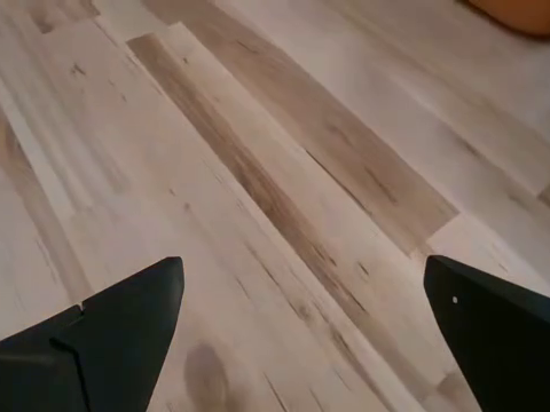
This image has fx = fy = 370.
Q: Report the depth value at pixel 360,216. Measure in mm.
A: 196 millimeters
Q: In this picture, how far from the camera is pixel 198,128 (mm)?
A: 222 millimeters
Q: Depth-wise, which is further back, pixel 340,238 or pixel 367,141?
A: Pixel 367,141
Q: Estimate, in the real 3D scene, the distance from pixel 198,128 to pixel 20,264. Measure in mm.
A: 116 millimeters
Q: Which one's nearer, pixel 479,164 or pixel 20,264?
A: Pixel 20,264
